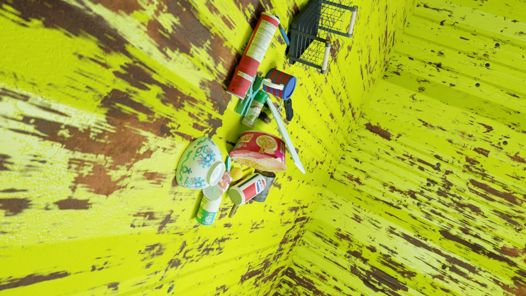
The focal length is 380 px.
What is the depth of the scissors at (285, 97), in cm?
131.0
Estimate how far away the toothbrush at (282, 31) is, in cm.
107.4
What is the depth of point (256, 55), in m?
0.922
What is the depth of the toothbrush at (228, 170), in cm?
116.6
